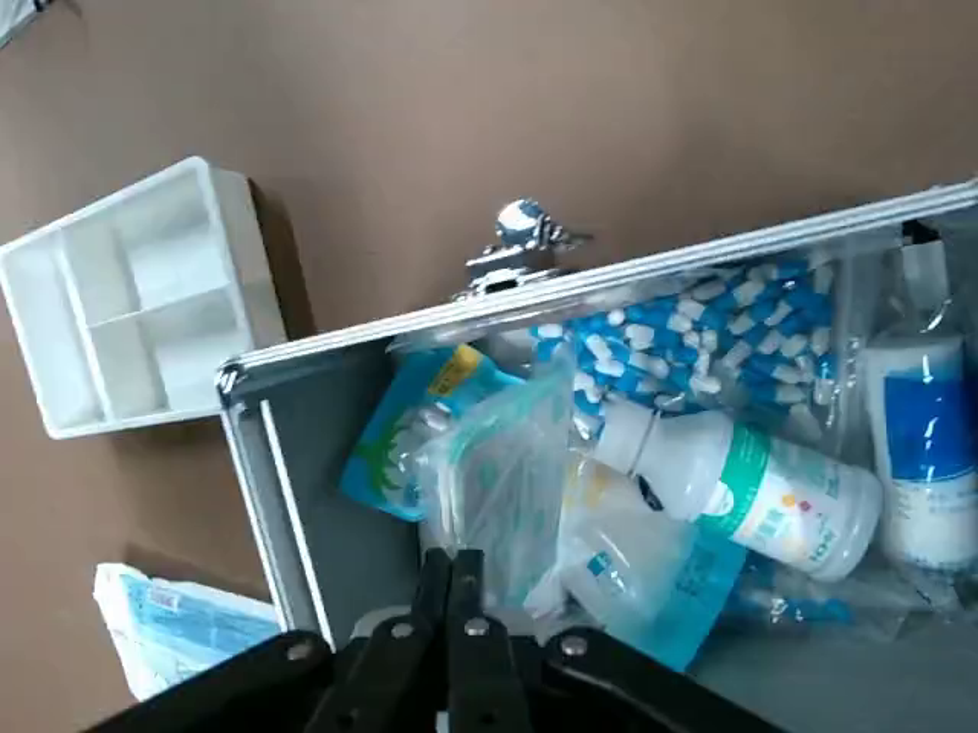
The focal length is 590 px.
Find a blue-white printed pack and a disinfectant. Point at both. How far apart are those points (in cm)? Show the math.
Blue-white printed pack: pixel (439, 382), depth ≈ 28.3 cm
Disinfectant: pixel (803, 507), depth ≈ 20.9 cm
Offset across the image ≈ 14.2 cm
Depth offset = 28.3 - 20.9 = 7.4 cm
Straight-line distance = √(offset across the image² + depth offset²) = √(14.2² + 7.4²) = 16.0 cm
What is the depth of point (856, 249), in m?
0.22
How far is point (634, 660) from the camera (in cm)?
9.8
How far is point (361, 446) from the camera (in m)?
0.27
